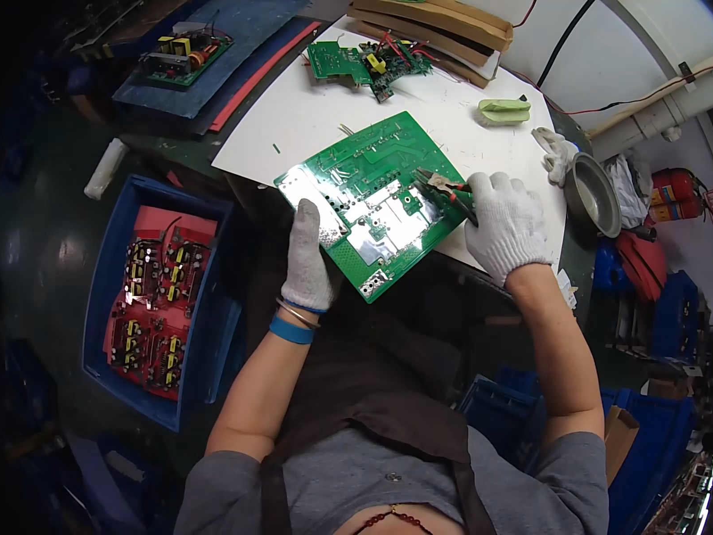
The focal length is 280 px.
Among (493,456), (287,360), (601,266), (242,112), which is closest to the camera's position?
(493,456)

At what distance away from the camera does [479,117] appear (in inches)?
16.46

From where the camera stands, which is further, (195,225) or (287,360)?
(195,225)

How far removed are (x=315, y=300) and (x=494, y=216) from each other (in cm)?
20.8

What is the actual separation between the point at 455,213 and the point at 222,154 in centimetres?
33.5

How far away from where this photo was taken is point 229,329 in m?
0.736

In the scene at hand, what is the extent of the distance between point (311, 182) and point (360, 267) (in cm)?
10.8

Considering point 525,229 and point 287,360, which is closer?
point 525,229

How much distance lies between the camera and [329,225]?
0.940ft

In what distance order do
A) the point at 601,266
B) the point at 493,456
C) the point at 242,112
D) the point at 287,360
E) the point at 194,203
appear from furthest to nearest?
1. the point at 601,266
2. the point at 194,203
3. the point at 242,112
4. the point at 287,360
5. the point at 493,456

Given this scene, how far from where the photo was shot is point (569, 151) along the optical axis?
1.415 ft

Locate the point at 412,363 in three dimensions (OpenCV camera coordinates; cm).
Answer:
(10.0, 17.3, 46.5)

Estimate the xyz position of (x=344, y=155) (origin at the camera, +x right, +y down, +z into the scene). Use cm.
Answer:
(-1.7, -13.0, 30.2)

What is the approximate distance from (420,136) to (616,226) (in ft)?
1.547

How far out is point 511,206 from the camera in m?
0.238

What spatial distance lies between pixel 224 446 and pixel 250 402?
0.213ft

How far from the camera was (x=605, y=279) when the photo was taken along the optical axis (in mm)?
997

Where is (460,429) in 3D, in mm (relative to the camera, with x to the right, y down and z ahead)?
(110, 175, 243)

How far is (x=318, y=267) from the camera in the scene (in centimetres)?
28.5

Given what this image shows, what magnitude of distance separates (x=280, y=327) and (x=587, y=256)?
1.928 ft

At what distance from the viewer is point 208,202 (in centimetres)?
53.2

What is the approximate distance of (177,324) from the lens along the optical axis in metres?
0.542
